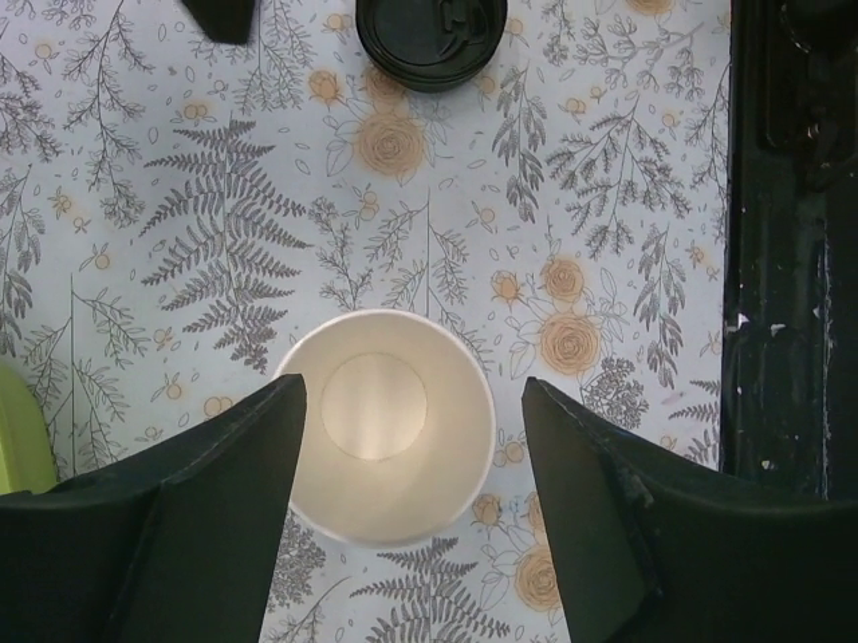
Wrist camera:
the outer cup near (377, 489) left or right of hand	left
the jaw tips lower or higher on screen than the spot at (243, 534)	higher
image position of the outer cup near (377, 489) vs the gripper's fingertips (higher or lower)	lower
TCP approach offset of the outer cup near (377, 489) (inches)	0.5
